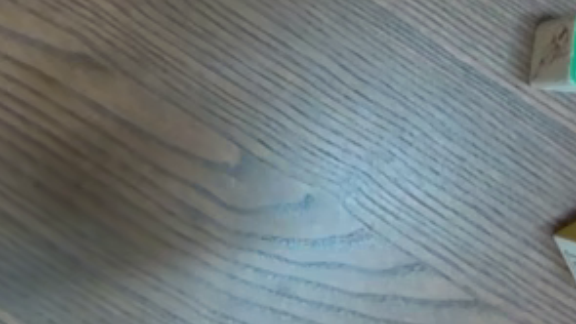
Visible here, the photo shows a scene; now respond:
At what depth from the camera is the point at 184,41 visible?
0.945 feet

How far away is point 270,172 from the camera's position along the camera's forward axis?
298 millimetres

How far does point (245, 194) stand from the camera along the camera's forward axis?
29.6 cm

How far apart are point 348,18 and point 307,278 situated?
0.12m

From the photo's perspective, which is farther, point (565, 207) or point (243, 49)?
point (565, 207)

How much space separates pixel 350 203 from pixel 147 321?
0.11 metres

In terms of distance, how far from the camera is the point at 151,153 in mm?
288

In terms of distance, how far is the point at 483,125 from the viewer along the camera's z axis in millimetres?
313

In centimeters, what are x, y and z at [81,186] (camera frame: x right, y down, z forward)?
(-9.6, 1.1, 28.4)

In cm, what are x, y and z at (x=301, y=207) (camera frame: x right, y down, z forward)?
(0.5, 2.1, 30.1)

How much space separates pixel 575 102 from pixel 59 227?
0.818 feet

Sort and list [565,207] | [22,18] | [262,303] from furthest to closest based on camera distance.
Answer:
[565,207]
[262,303]
[22,18]

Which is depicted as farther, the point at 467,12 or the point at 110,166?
the point at 467,12

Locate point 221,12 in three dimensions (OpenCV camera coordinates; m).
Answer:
(-0.031, -0.069, 0.290)

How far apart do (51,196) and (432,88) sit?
18.4cm

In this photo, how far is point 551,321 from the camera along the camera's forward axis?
1.061ft

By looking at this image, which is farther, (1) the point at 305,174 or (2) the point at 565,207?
(2) the point at 565,207

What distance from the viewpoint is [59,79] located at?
280 mm

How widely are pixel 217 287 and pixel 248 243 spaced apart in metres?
0.03

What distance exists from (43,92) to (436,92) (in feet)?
0.60

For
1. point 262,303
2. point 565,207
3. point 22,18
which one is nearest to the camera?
point 22,18

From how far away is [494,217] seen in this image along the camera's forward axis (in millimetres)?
316

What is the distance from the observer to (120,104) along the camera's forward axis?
0.28 metres
